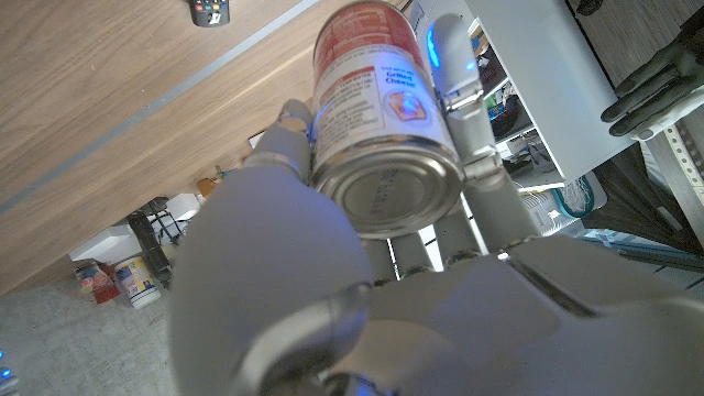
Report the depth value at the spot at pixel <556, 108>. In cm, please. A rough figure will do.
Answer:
132cm
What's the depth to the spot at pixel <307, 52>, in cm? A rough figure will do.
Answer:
51cm
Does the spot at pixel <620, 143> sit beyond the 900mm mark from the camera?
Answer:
yes
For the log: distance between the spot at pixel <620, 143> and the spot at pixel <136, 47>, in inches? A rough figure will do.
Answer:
78in
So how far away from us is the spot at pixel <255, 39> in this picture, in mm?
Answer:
415mm
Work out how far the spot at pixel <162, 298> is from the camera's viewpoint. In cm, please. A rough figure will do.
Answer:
133cm
